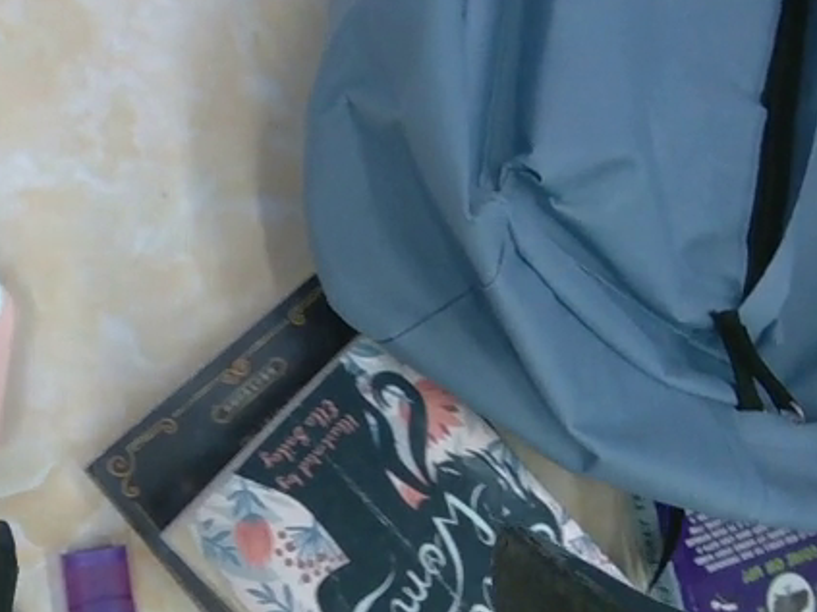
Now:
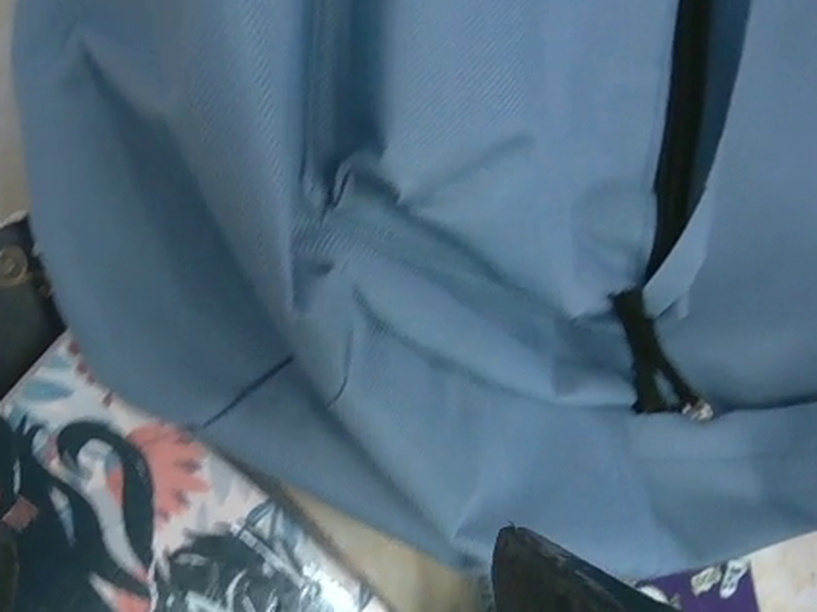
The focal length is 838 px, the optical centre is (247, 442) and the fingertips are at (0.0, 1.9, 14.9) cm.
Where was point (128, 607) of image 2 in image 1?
[408, 494]
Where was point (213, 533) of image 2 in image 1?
[464, 455]
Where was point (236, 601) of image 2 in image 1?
[478, 504]
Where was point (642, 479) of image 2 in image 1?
[748, 455]
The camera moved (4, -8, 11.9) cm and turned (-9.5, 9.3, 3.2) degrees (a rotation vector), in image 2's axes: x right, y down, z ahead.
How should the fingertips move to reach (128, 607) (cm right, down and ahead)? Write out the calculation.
In image 1: (408, 494)
Lens distortion: small
With the camera's turn undone = (408, 494) rotated by (9.5, -9.3, -3.2) degrees = (269, 350)
Disparity in y = 350 - 607 = -257 px
Pixels from centre = 350 - 442 = -92 px
Depth = (focal length * move down - pixels from centre * move ahead) / disparity = (838 * (-8) - (-92) * 11.9) / (-257) = (-6704 - (-1094.8)) / (-257) = -5609.2 / (-257) = 21.8 cm
Right of the camera = (x - centre x) * depth / focal length = (128 - 247) * 21.8 / 838 = -3.1 cm
Down from the camera = (y - centre y) * depth / focal length = (607 - 442) * 21.8 / 838 = 4.3 cm
From the fingertips = (right, down, depth) - fingertips = (-3.1, 4.3, 21.8) - (0.0, 1.9, 14.9) = (-3.1, 2.4, 6.9) cm
If I closed now, would that point be between the fingertips? no
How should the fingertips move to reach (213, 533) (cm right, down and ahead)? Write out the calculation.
In image 1: (464, 455)
Lens distortion: small
With the camera's turn undone = (464, 455) rotated by (9.5, -9.3, -3.2) degrees = (322, 308)
Disparity in y = 308 - 533 = -225 px
Pixels from centre = 308 - 442 = -134 px
Depth = (focal length * move down - pixels from centre * move ahead) / disparity = (838 * (-8) - (-134) * 11.9) / (-225) = (-6704 - (-1594.6)) / (-225) = -5109.4 / (-225) = 22.7 cm
Right of the camera = (x - centre x) * depth / focal length = (213 - 247) * 22.7 / 838 = -0.9 cm
Down from the camera = (y - centre y) * depth / focal length = (533 - 442) * 22.7 / 838 = 2.5 cm
From the fingertips = (right, down, depth) - fingertips = (-0.9, 2.5, 22.7) - (0.0, 1.9, 14.9) = (-0.9, 0.6, 7.8) cm
If I closed now, would that point be between the fingertips? no
